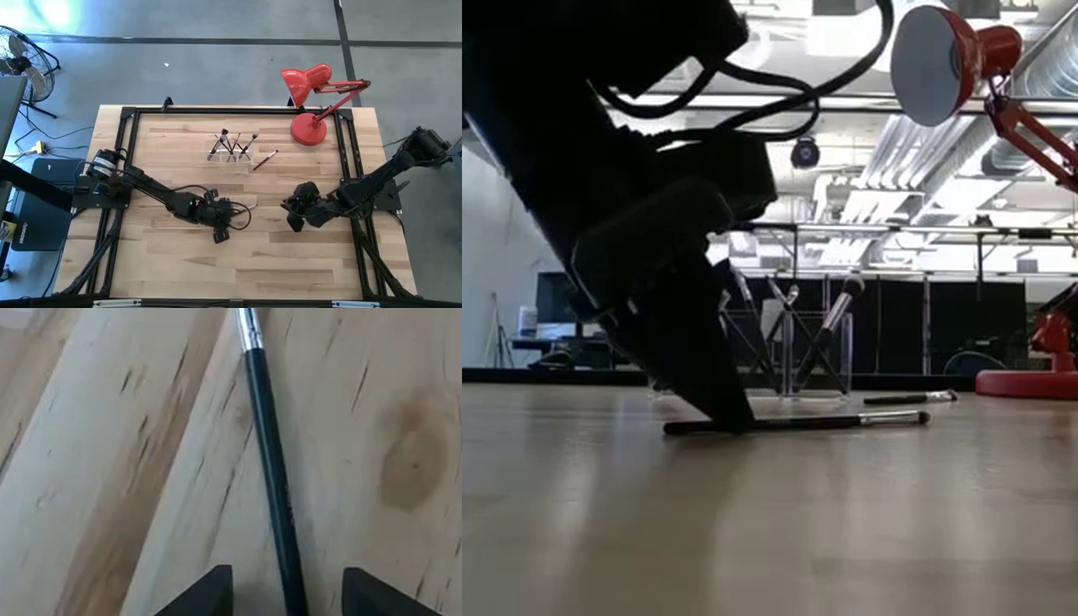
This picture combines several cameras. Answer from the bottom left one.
Question: The silvery ferrule at (x=246, y=315) is the target. How far do I shift sideways and vertically to align? [m] A rough figure will do.
Answer: 0.01 m left, 0.07 m up.

Question: how much further forward from the jaw tips to the silvery ferrule at (x=246, y=315)
[m] A rough figure will do.
Answer: 0.05 m.

